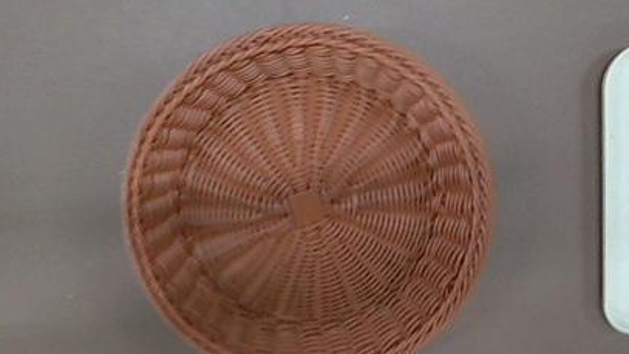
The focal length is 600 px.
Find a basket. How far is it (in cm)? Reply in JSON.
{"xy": [308, 183], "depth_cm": 51.1}
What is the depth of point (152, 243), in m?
0.482
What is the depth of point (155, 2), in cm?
47.6
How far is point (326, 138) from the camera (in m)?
0.501
